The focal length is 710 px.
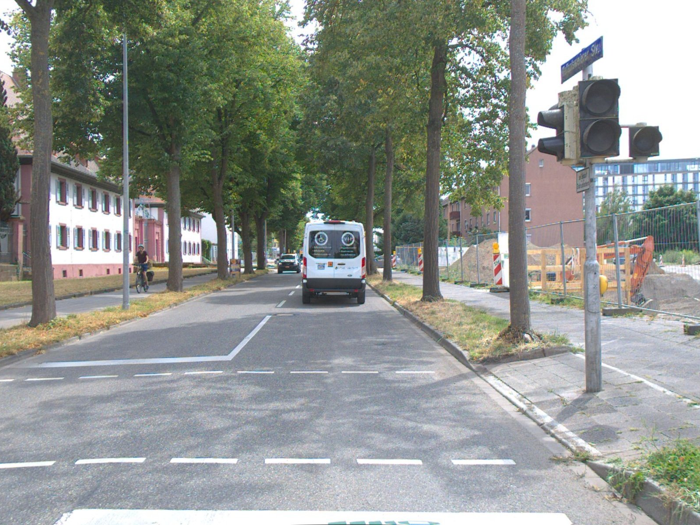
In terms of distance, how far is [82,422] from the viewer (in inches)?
269

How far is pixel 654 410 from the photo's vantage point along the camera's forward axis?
21.3 feet

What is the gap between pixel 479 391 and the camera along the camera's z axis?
805 centimetres

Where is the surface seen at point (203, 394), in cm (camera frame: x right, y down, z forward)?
(-165, 142, 797)

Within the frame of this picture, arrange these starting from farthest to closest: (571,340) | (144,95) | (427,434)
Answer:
(144,95)
(571,340)
(427,434)

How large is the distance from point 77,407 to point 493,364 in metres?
5.40

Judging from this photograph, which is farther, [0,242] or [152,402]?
[0,242]

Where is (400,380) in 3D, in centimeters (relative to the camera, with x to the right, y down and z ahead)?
(62, 141, 882)

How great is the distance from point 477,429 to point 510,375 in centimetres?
258

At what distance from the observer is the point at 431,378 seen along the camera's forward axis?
356 inches

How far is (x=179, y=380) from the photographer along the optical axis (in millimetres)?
8987

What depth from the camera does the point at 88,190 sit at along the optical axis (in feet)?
175

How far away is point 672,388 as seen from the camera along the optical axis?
23.5 feet

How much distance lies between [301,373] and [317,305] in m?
12.9

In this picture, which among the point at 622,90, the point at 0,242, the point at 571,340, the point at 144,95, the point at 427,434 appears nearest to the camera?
the point at 427,434

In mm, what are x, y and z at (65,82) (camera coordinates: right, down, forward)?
(-7128, -4302, 17653)

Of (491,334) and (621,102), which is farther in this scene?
(491,334)

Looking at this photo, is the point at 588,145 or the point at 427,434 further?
the point at 588,145

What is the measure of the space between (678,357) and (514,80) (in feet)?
14.5

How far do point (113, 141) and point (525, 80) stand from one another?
19.7 m

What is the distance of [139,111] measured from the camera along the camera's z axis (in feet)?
80.2

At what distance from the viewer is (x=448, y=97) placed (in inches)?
790

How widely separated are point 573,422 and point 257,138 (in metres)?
35.1
